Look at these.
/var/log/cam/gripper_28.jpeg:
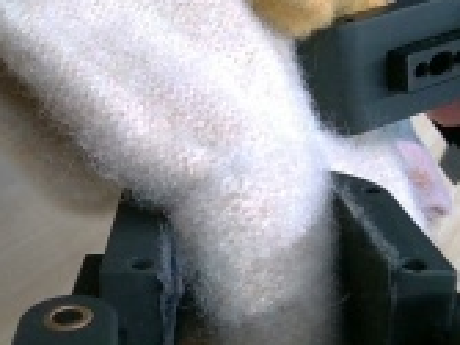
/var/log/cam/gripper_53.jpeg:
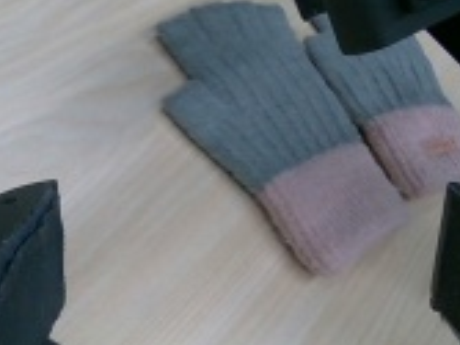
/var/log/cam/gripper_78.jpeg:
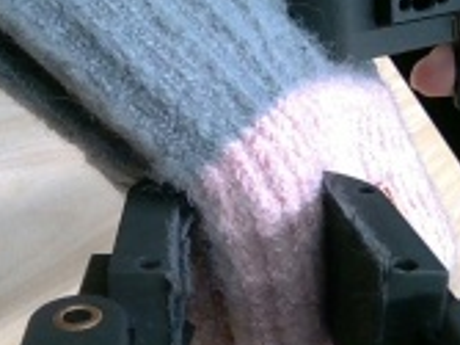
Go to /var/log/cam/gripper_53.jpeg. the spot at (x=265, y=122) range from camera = 30.5 centimetres
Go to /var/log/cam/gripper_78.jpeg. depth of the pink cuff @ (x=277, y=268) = 9.3 centimetres
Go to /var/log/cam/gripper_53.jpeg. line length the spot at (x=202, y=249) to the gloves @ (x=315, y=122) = 10.2 centimetres
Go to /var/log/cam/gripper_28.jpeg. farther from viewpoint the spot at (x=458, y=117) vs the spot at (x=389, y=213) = The spot at (x=458, y=117)
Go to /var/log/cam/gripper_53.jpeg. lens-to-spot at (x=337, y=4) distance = 16.7 centimetres
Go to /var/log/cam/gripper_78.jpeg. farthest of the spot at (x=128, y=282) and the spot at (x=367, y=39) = The spot at (x=367, y=39)
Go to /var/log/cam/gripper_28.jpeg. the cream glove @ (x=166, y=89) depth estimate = 8.8 centimetres
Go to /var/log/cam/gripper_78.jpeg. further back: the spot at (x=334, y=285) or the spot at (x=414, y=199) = The spot at (x=414, y=199)
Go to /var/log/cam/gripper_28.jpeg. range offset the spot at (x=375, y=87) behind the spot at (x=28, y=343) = 6.6 centimetres
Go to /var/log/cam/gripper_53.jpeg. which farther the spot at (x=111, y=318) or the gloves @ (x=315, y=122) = The gloves @ (x=315, y=122)
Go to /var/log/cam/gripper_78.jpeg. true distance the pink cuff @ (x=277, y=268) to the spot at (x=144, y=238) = 2.3 centimetres
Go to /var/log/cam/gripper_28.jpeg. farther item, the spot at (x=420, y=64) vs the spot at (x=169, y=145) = The spot at (x=420, y=64)
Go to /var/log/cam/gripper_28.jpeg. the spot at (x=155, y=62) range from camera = 8.8 centimetres
